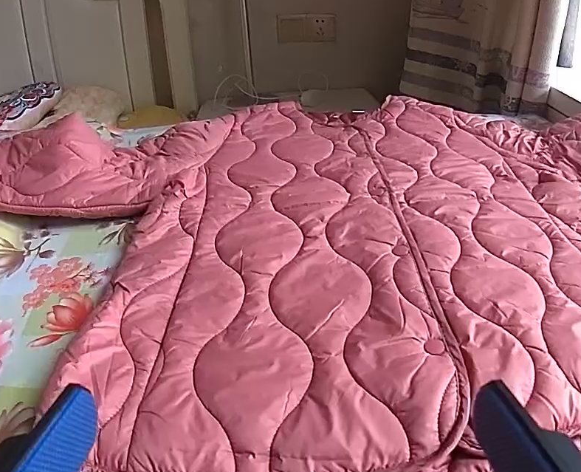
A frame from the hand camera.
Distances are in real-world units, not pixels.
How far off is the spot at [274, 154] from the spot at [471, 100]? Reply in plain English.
About 0.662 meters.
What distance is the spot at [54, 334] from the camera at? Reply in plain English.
About 0.345 meters.
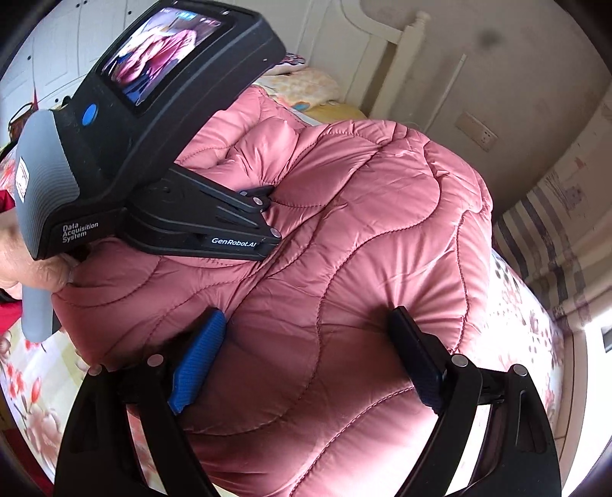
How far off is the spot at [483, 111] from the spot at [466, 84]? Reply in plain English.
About 0.123 meters.
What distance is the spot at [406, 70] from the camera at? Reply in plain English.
About 0.656 meters.
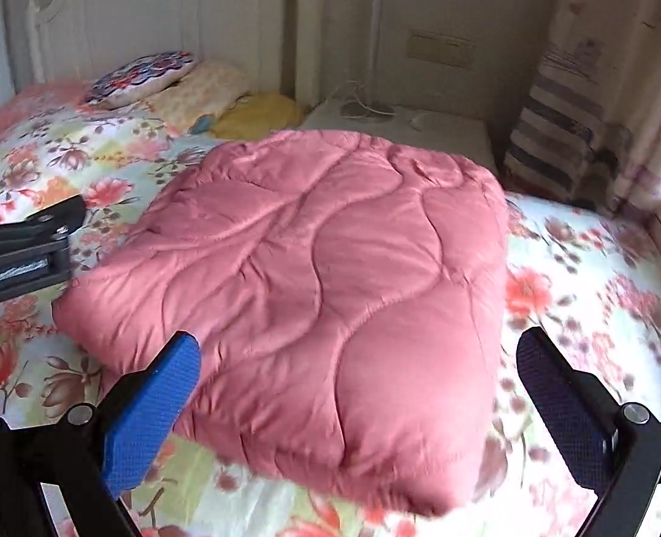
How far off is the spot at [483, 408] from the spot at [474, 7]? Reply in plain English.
About 1.070 meters.
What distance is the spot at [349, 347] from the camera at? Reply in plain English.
About 0.170 meters.
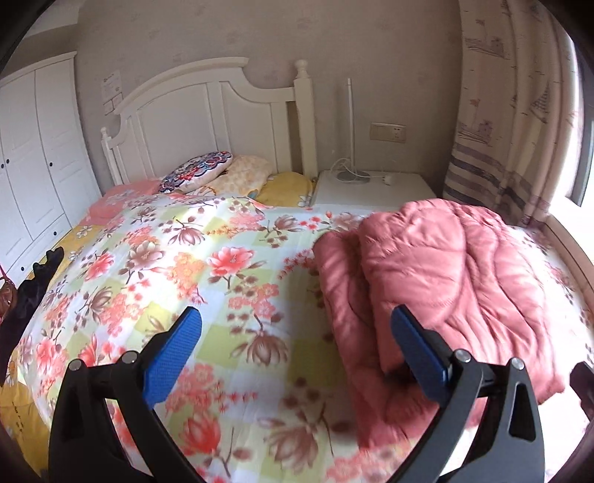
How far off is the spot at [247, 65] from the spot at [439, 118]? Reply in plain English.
About 0.953 meters.
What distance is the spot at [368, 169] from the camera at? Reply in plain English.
About 1.055 meters.
